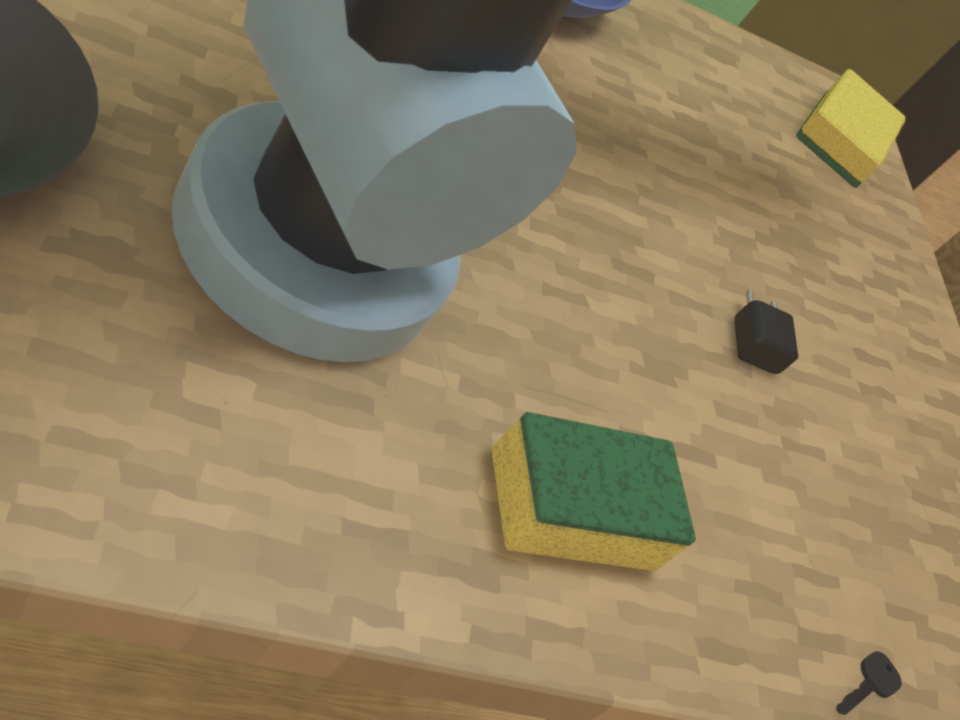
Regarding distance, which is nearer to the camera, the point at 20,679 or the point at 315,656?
the point at 315,656

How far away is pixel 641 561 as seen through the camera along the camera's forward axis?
59.8 cm

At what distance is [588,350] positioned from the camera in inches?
26.84

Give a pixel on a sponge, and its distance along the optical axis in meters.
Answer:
[590, 493], 0.570 meters

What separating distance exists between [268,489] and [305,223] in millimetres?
122

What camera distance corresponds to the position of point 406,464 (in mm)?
572

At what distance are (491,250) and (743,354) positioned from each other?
6.75 inches

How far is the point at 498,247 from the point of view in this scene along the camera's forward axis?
694mm

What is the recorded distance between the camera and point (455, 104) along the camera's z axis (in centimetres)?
47.2

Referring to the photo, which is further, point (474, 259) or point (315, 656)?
point (474, 259)

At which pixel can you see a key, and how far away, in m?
(874,680), 0.640 m

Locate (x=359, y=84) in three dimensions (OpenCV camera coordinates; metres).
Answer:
(-0.048, -0.109, 0.484)

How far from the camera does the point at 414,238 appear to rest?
534 mm

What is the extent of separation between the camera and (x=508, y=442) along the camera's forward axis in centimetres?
58.8

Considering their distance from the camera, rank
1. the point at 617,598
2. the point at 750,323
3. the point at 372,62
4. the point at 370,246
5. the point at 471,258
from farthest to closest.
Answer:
1. the point at 750,323
2. the point at 471,258
3. the point at 617,598
4. the point at 370,246
5. the point at 372,62

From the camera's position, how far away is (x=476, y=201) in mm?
530

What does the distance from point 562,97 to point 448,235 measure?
30.1cm

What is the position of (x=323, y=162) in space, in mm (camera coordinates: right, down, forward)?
(-65, -82, 505)

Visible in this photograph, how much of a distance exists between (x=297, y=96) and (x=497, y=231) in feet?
0.366
